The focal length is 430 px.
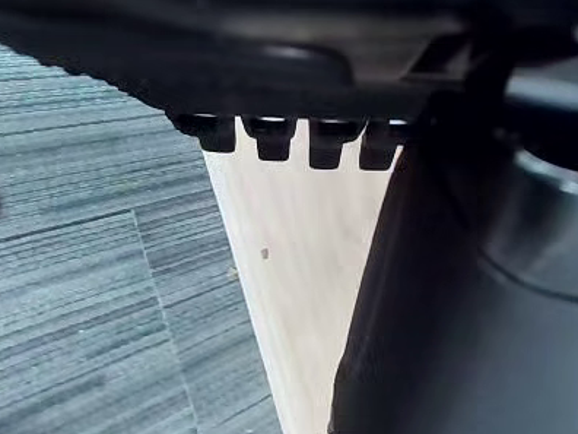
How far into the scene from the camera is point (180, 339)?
2.022 feet

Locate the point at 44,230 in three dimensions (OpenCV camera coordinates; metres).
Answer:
(-0.294, 0.015, 0.539)

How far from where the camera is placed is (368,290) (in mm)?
62

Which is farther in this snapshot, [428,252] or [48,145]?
[48,145]

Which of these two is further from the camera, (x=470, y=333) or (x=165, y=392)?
(x=165, y=392)

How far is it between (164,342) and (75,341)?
4.24 inches

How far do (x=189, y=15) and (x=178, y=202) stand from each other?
59.1 centimetres

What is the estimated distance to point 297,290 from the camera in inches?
24.94

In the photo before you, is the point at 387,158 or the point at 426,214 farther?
the point at 387,158

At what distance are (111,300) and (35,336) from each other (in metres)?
0.088

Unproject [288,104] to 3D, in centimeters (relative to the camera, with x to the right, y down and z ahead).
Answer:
(0.0, -1.9, 7.3)

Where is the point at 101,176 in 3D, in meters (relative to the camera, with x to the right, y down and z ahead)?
(-0.243, -0.054, 0.573)

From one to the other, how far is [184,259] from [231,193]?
11.5cm

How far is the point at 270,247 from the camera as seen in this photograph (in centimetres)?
61.4

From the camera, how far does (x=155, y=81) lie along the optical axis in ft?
0.218

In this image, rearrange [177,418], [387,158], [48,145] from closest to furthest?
[387,158] → [48,145] → [177,418]

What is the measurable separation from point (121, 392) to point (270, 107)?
0.594 meters

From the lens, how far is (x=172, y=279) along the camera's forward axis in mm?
613

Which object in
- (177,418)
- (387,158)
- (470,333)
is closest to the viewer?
(470,333)

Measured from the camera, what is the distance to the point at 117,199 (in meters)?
0.582

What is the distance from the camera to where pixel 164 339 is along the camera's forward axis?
0.605 meters

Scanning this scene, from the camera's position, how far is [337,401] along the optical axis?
68mm

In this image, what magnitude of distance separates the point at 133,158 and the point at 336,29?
0.588m
